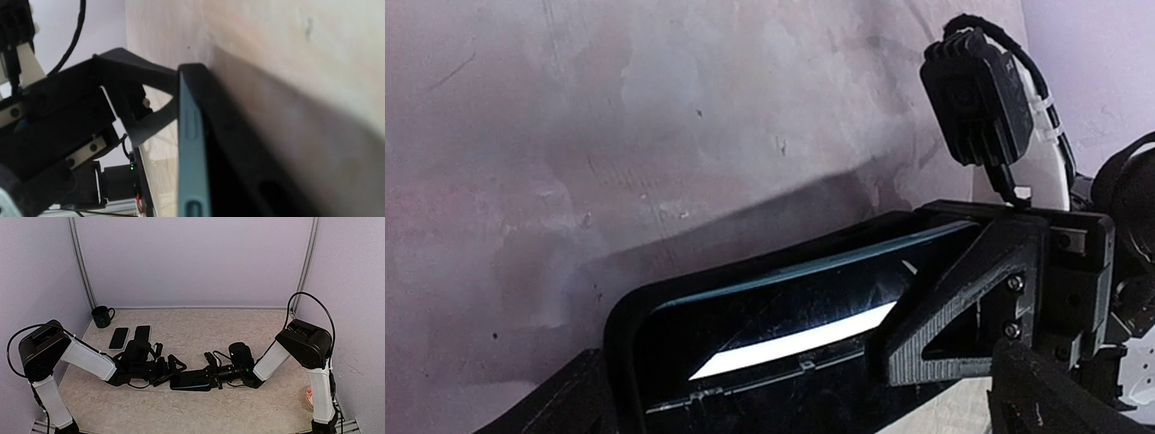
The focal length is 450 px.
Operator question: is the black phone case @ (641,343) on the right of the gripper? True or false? False.
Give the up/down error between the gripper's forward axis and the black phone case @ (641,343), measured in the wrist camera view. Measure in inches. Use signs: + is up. 0.2
